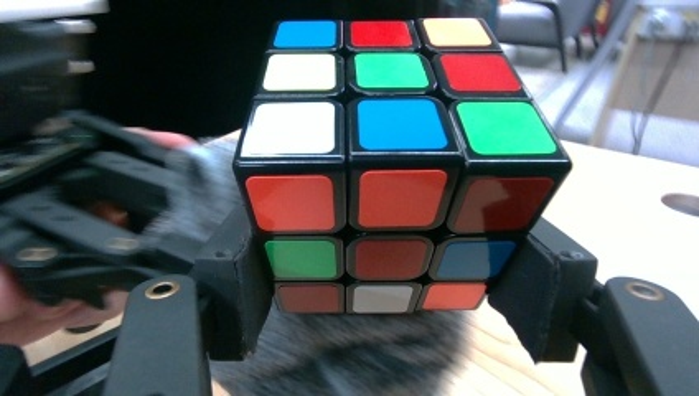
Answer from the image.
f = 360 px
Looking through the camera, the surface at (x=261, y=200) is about 6.8 centimeters away.
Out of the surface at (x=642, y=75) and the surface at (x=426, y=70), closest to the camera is the surface at (x=426, y=70).
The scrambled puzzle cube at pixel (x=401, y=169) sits 6.3 centimeters from the camera.
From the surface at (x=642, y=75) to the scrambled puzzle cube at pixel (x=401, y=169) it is 158.7 centimeters.
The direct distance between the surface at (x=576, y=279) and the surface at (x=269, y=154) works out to 6.3 centimeters.
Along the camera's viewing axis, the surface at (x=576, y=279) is 6.9 centimeters out.
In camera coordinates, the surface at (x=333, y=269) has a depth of 8.6 centimeters.
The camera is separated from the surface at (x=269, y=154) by 6.3 centimeters.
